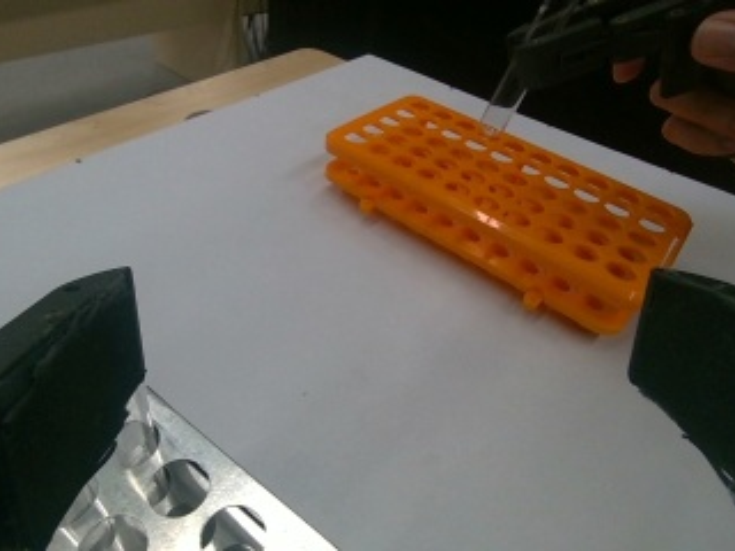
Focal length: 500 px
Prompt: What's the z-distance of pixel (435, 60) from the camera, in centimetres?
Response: About 123.5 centimetres.

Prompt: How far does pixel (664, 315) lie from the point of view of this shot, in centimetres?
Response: About 8.7 centimetres.

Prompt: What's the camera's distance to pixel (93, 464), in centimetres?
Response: About 7.3 centimetres.

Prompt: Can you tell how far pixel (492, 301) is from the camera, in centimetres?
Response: About 33.9 centimetres.

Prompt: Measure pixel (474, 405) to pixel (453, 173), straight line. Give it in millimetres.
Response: About 165 millimetres.

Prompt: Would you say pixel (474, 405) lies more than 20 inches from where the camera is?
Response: Nope.

